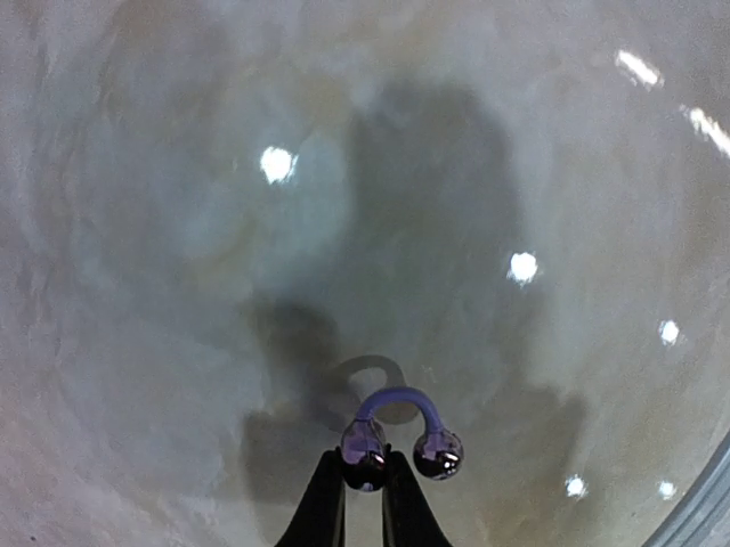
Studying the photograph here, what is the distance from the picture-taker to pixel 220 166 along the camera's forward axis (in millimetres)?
86

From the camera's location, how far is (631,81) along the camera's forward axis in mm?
82

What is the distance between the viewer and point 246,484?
109 mm

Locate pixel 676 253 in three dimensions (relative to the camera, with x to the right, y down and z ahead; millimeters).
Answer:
(100, -5, 95)

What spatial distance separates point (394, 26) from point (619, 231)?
0.266ft

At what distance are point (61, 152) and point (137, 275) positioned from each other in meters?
0.04

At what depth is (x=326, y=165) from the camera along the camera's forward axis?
0.09m

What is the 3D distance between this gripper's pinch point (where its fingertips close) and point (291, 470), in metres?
0.03

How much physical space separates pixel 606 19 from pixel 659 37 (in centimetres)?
2.2

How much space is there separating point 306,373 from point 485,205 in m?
0.06

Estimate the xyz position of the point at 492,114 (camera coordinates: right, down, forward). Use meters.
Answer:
(0.031, -0.037, 0.085)

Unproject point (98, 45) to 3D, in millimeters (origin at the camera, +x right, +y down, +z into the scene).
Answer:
(-71, -60, 76)

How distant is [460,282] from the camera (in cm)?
9.5

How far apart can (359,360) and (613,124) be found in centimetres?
9.4

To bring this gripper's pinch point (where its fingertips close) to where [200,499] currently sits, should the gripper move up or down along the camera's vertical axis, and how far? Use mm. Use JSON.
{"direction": "down", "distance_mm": 28}

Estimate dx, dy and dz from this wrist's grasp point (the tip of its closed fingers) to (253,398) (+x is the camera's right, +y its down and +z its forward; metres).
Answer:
(-0.030, -0.017, 0.008)

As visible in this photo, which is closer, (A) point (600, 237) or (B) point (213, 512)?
(A) point (600, 237)

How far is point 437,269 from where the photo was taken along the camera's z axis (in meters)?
0.09

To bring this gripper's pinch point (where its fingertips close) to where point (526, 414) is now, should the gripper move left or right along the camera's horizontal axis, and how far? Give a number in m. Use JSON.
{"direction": "right", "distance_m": 0.050}

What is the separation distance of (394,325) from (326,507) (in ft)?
0.15

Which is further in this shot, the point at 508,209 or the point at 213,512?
the point at 213,512

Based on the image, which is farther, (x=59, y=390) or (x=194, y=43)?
(x=59, y=390)

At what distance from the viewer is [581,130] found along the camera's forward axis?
3.38 inches

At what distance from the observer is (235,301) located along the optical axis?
0.09m

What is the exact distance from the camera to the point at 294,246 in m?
0.09
